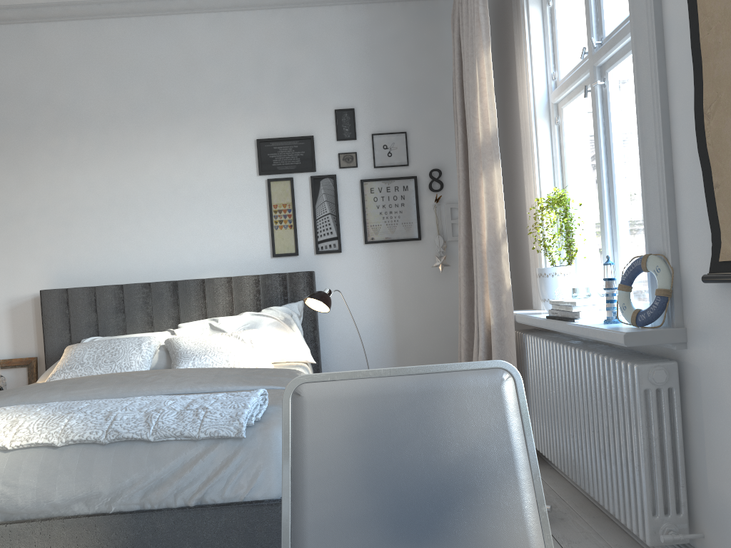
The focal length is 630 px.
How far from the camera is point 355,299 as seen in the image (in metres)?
4.09

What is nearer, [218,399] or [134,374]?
[218,399]

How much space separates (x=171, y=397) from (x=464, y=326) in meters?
1.89

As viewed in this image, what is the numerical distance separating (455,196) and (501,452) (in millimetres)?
3171

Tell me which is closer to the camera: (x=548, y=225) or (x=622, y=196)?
(x=622, y=196)

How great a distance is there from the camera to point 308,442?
1075mm

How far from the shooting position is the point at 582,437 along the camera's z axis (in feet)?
7.74

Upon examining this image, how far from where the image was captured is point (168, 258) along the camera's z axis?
4.05 m

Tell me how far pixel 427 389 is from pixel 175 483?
1093 mm

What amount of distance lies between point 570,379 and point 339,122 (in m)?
2.37

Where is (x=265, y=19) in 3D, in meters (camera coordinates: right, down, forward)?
(-0.64, -1.71, 4.07)

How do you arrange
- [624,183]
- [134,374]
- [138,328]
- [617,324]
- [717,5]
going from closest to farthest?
[717,5]
[617,324]
[624,183]
[134,374]
[138,328]

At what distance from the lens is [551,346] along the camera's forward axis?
2.66 m

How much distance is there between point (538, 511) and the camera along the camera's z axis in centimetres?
106

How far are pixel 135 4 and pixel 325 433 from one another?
12.4 feet

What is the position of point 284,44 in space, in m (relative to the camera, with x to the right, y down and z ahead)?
(-0.52, -1.55, 4.07)

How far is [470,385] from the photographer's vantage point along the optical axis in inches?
43.4

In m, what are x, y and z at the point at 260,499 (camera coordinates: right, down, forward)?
(-0.32, 0.64, 1.90)

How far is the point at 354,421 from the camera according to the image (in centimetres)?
108

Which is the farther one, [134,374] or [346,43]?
[346,43]

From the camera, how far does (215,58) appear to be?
4.06 metres

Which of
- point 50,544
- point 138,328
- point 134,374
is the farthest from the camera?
point 138,328

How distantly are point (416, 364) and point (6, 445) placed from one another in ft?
8.62
